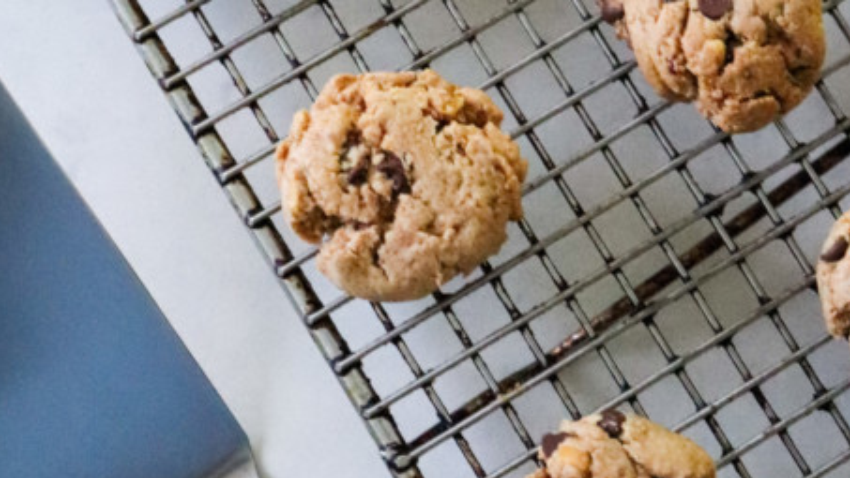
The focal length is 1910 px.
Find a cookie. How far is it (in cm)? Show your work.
Location: (400, 182)
Edge pixels: (278, 180), (520, 184)
Apparent span = √((520 − 278)² + (184 − 180)²) = 242 px
Actual span ≈ 5.1 cm
Distance = focal length × actual span ÷ apparent span = 1910 × 5.1 ÷ 242 = 40.3 cm
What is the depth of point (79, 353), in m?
0.416
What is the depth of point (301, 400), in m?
0.488
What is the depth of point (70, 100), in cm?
49.1
